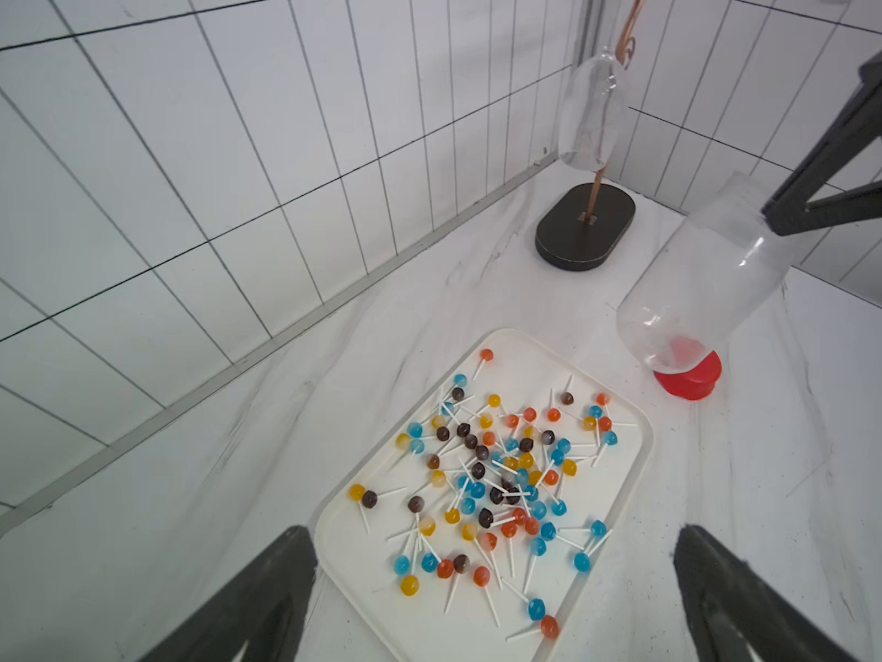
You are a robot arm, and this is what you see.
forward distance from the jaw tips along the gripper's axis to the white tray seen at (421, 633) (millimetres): 101
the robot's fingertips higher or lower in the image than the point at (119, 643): higher
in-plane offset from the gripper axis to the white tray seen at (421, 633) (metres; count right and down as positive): [-0.052, 0.246]
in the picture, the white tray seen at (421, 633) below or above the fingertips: below
